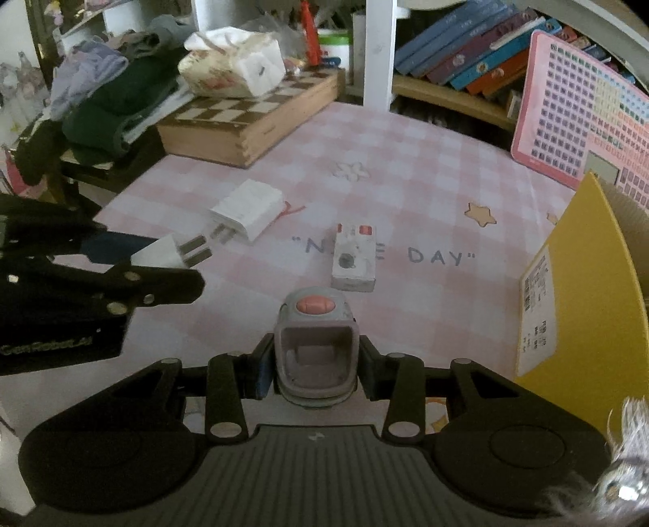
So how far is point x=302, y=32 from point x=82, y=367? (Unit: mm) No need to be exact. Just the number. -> 555
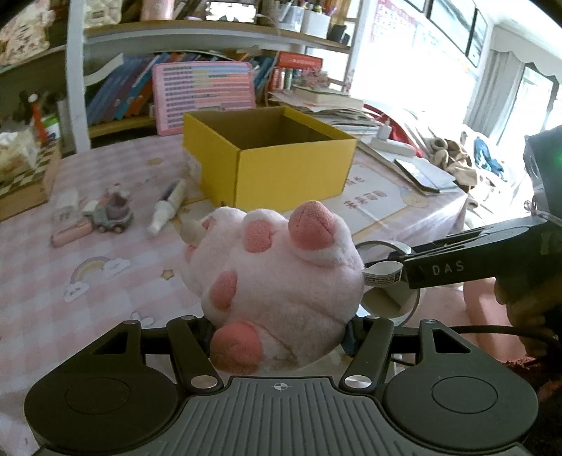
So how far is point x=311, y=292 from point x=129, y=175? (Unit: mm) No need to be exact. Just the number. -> 495
